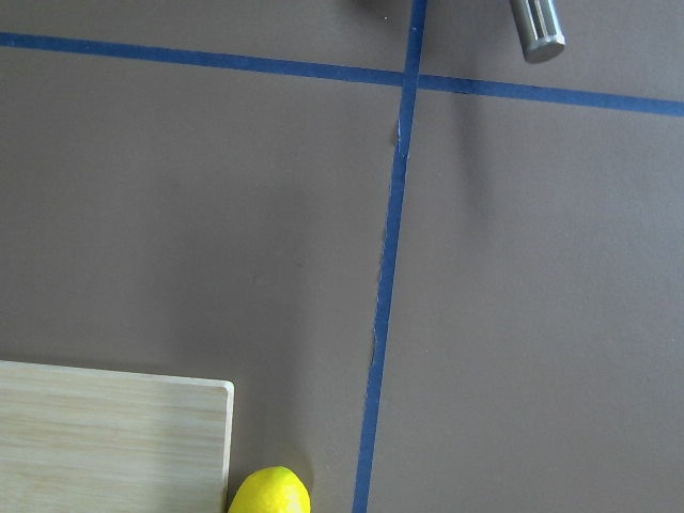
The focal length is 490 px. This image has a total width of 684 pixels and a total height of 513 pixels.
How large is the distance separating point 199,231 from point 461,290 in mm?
191

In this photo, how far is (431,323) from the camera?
34.9cm

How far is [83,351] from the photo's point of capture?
357 mm

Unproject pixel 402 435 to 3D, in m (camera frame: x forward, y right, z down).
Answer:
(0.350, 0.042, 0.128)

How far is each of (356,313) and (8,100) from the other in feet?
0.98

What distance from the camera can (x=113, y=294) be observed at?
1.170 feet

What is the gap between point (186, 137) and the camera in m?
0.35

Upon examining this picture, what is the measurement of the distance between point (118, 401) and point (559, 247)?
326mm

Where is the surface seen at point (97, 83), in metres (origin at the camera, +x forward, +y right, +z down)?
(0.357, -0.178, -0.124)

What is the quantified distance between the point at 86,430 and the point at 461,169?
0.32 metres

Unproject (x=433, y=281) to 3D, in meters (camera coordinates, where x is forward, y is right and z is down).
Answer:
(0.349, 0.064, 0.019)

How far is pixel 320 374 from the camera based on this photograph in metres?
0.35

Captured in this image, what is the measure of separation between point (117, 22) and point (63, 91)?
0.207ft

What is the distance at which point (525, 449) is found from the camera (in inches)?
13.67

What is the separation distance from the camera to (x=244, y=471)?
1.159ft

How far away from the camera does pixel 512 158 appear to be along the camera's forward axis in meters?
0.35

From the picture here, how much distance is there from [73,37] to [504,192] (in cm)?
33.0

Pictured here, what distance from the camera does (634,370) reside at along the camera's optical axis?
0.34m
